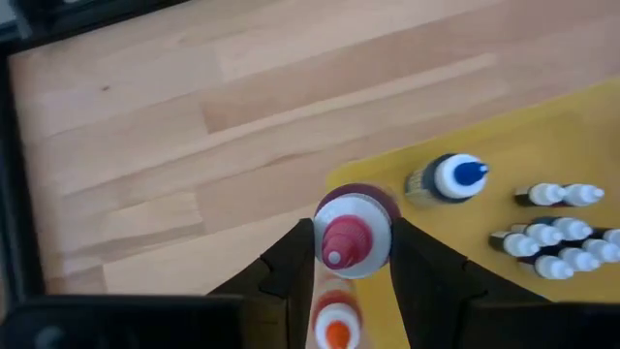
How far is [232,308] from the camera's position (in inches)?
1.37

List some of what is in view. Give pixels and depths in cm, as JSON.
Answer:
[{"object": "blue-capped bottle", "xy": [455, 178], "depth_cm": 19.4}]

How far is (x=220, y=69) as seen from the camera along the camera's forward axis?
1.028ft

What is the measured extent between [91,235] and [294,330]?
0.311 metres

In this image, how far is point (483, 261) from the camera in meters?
0.284

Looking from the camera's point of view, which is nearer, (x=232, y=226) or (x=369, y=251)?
(x=369, y=251)

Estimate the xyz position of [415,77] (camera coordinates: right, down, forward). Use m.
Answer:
(0.100, -0.099, 0.306)

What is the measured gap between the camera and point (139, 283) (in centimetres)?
29.2

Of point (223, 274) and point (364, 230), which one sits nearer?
point (364, 230)

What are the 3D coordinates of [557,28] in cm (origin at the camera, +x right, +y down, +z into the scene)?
(24.3, -14.8, 30.8)

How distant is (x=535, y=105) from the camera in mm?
300

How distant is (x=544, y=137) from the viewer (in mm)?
296

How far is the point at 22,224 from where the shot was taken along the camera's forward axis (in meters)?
0.291

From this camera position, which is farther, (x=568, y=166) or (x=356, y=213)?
(x=568, y=166)

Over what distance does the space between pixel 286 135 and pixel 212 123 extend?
0.241ft

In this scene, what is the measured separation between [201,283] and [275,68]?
0.717ft

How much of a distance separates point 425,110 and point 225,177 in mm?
204

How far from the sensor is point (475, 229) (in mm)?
288
